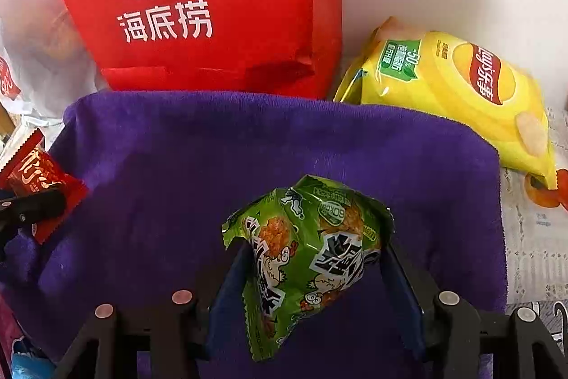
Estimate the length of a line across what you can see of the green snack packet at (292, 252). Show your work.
Physical span ≈ 4.9 cm
Endpoints: (250, 204), (334, 300)
Span in the image = √((334 − 250)² + (300 − 204)²) = 128 px
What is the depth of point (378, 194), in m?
0.166
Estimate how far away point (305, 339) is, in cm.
12.2
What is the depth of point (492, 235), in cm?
11.6
